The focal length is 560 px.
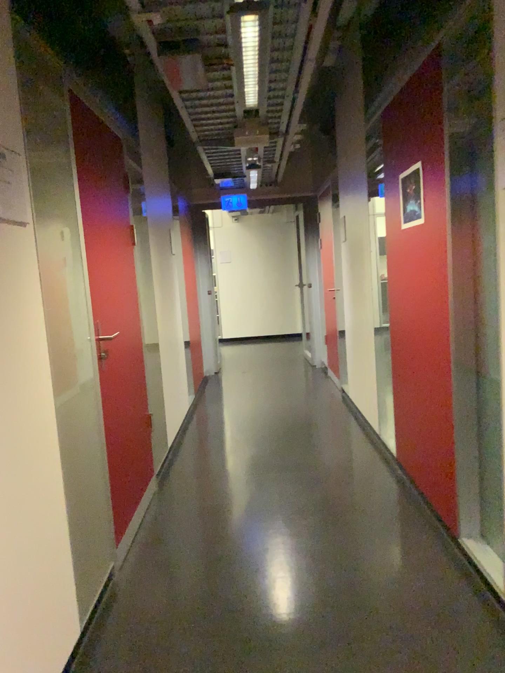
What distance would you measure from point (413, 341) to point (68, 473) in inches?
71.0

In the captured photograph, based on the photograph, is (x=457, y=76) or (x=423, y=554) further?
(x=423, y=554)

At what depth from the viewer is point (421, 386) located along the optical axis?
2803 mm

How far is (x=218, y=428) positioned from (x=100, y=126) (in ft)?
8.73

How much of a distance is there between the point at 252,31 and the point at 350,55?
163cm

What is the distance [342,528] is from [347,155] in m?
2.83

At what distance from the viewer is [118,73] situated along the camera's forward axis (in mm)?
3695

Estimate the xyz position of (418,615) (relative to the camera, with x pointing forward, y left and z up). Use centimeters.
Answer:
(203, -61, -104)

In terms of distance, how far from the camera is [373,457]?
3.70m

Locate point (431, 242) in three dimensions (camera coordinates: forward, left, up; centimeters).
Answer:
(248, -80, 39)

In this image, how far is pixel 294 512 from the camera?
9.70ft

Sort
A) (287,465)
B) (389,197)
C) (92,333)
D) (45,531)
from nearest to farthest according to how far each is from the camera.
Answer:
(45,531)
(92,333)
(389,197)
(287,465)

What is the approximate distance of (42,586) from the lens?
165 centimetres

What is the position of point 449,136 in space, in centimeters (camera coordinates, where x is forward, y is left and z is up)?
(218, -78, 76)

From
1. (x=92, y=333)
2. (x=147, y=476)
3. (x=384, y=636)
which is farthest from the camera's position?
(x=147, y=476)

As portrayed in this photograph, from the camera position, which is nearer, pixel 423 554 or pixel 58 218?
pixel 58 218

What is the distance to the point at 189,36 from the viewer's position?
2455 millimetres

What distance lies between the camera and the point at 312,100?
11.7 ft

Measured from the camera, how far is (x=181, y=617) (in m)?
2.12

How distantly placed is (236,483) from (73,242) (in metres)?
1.88

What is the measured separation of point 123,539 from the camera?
271 centimetres

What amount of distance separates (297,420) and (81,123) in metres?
3.06

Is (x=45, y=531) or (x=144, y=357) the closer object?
(x=45, y=531)
